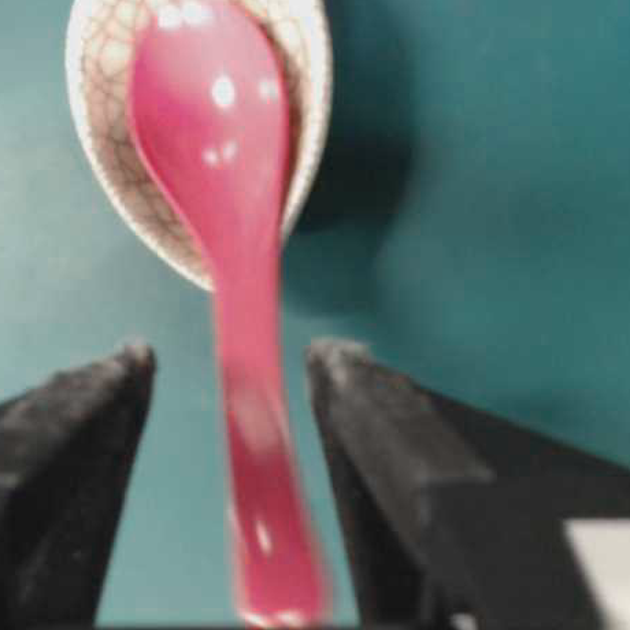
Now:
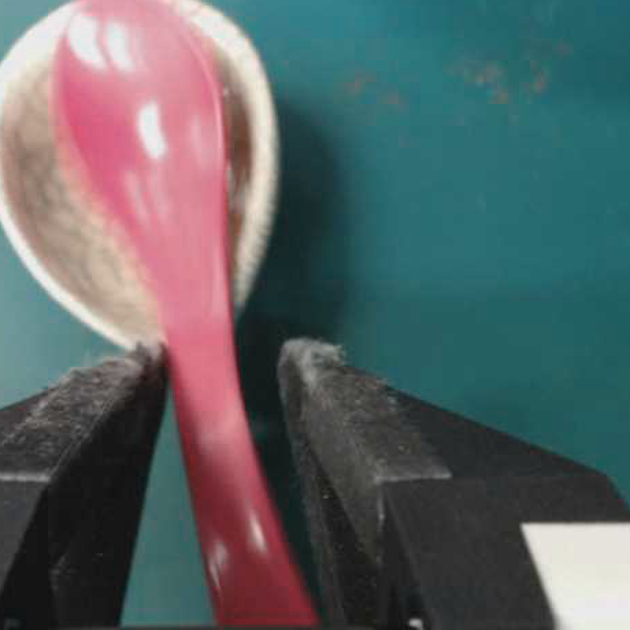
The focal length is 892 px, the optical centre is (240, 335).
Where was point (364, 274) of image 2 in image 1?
[427, 154]
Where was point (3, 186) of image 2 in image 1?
[87, 135]
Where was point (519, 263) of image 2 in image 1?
[580, 127]
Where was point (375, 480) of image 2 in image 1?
on the gripper
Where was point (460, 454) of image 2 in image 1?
on the gripper
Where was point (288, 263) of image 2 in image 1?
[355, 151]
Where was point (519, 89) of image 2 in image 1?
out of view
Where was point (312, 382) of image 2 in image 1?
moved
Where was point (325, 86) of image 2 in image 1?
out of view
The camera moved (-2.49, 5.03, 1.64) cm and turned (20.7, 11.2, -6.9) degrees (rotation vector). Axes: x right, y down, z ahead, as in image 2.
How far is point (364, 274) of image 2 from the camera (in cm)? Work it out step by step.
Match in image 1: (427, 154)
Lens distortion: small
Without the rotation = (427, 154) rotated by (-20.7, -11.2, 6.9) degrees = (249, 493)
Disparity in y = 493 - 274 = 219 px
Pixels from centre = 493 - 335 = 158 px
Depth = (focal length * move down - pixels from centre * move ahead) / disparity = (892 * 5.03 - 158 * 1.64) / 219 = (4486.76 - 259.12) / 219 = 4227.64 / 219 = 19.3 cm
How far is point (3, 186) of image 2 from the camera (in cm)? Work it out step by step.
Match in image 1: (87, 135)
Lens distortion: small
Without the rotation = (87, 135) rotated by (-20.7, -11.2, 6.9) degrees = (-91, 431)
Disparity in y = 431 - 186 = 245 px
Pixels from centre = 431 - 335 = 96 px
Depth = (focal length * move down - pixels from centre * move ahead) / disparity = (892 * 5.03 - 96 * 1.64) / 245 = (4486.76 - 157.44) / 245 = 4329.32 / 245 = 17.7 cm
